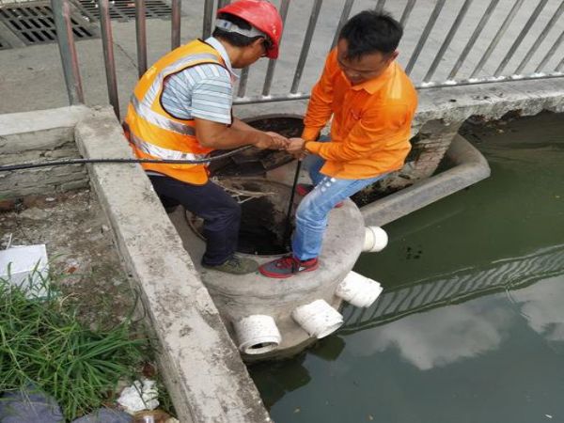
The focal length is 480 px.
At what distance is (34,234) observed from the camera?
254 centimetres

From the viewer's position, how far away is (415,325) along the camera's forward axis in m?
4.13

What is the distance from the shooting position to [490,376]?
12.4 ft

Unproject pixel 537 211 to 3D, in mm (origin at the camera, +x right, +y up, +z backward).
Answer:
(2879, 5, -5359)

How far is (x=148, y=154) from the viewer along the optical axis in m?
2.45

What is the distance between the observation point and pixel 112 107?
9.05 feet

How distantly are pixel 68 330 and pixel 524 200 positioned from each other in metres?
5.06

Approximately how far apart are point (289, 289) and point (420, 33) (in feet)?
12.2

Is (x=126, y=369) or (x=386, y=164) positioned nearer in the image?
(x=126, y=369)

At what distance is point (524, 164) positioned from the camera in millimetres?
5836

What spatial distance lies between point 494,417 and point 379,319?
113 centimetres

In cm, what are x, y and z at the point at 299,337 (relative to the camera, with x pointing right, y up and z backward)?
(13, -92, -347)

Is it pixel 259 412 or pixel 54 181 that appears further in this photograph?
pixel 54 181

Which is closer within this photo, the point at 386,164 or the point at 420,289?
the point at 386,164

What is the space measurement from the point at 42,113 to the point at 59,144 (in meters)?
0.19

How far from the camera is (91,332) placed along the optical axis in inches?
80.5

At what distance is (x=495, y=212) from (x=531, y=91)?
4.29 ft

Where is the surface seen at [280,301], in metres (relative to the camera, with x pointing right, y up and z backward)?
(-0.01, -0.56, -2.99)

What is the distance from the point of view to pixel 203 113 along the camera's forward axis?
7.19 ft

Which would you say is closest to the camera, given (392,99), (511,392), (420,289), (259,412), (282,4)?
(259,412)

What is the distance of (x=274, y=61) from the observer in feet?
10.8

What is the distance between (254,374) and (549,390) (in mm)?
2328

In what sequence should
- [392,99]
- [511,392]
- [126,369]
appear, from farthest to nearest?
[511,392] → [392,99] → [126,369]
